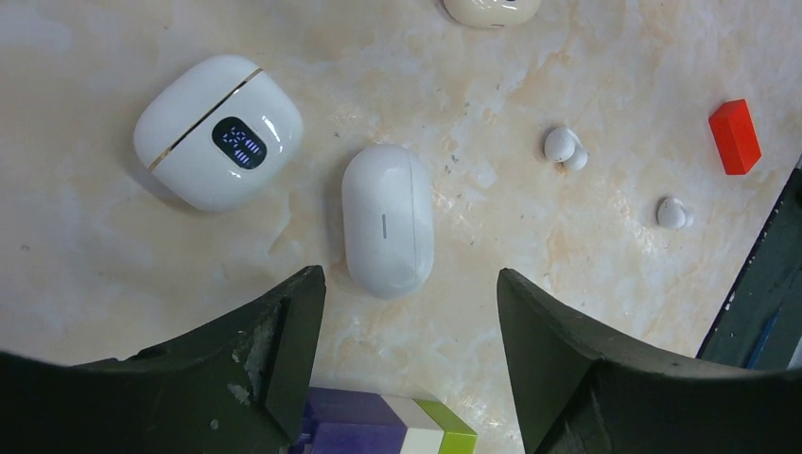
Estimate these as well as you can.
How long is the earbud @ (564, 150), as best you can tell? Use a full sentence.
The maximum extent of the earbud @ (564, 150) is roughly 2.7 centimetres.
What's the actual width across the dark display? Use a full sentence.
For the dark display, the width is 1.2 centimetres.
Can I get the width of the earbud @ (564, 150)? Use a full sentence.
The estimated width of the earbud @ (564, 150) is 1.8 centimetres.
